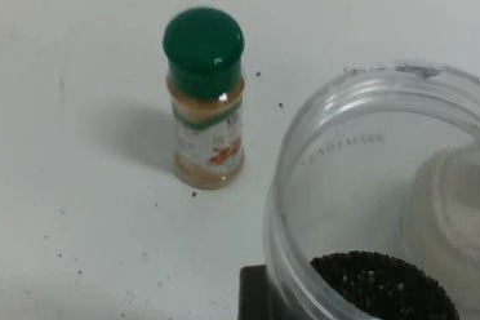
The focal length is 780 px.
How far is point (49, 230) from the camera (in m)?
0.41
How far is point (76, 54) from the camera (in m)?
0.47
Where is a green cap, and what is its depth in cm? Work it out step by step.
Pixel: (201, 39)
Opposite edges: (203, 8), (203, 98)
Size in pixels = 98 - 8 = 90 px
Physical size ≈ 4.0 cm
Depth = focal length · physical size / size in pixels = 780 · 4.0 / 90 = 34.7 cm
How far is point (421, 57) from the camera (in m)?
0.48
